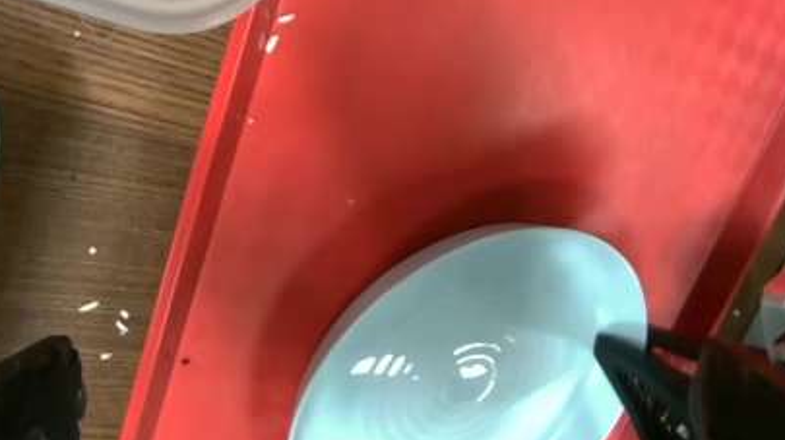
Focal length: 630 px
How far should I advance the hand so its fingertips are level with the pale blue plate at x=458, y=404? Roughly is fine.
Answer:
Counting only the direction the gripper points, the pale blue plate at x=458, y=404 is ahead of the jaw tips by 14 cm.
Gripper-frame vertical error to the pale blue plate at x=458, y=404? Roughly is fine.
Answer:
The up/down offset of the pale blue plate at x=458, y=404 from the tool axis, in the gripper's frame, is 17 cm down.
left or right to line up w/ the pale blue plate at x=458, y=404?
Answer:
To grasp the pale blue plate at x=458, y=404, the jaws have to slide right.
